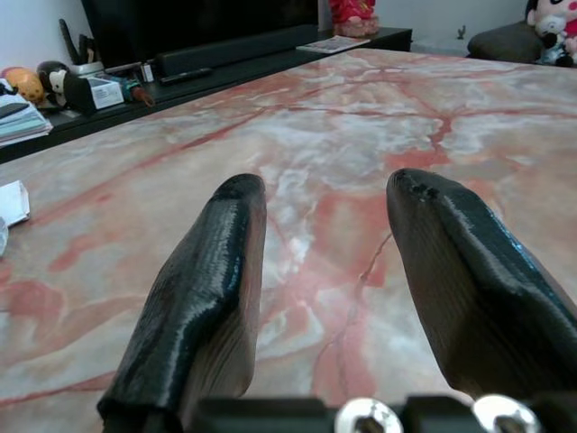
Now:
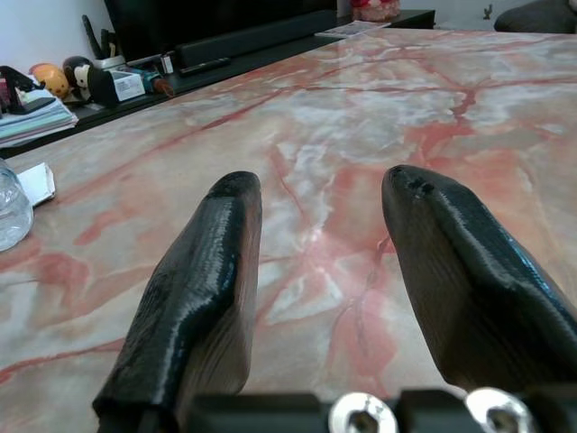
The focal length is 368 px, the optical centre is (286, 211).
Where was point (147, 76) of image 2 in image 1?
[126, 84]
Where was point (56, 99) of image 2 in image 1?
[29, 105]
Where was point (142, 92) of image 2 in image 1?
[121, 100]
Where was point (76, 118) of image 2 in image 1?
[50, 125]
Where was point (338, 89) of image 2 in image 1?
[320, 111]
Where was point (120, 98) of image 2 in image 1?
[97, 106]
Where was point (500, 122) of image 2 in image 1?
[475, 151]
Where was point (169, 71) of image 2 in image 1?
[150, 80]
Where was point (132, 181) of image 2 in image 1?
[110, 202]
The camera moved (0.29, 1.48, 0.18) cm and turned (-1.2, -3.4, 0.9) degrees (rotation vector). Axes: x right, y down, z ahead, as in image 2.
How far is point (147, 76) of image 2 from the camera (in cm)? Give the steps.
In image 1: (126, 84)
Lens distortion: small
With the camera's turn undone = (126, 84) rotated by (1.2, 3.4, -0.9) degrees = (148, 81)
Shift in y = 81 - 76 = 5 px, too small to triangulate
Depth by eye ≈ 108.4 cm
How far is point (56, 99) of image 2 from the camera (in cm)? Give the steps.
In image 1: (29, 105)
Lens distortion: small
With the camera's turn undone = (29, 105) rotated by (1.2, 3.4, -0.9) degrees = (57, 105)
Shift in y = 105 - 99 = 6 px, too small to triangulate
Depth by eye ≈ 100.7 cm
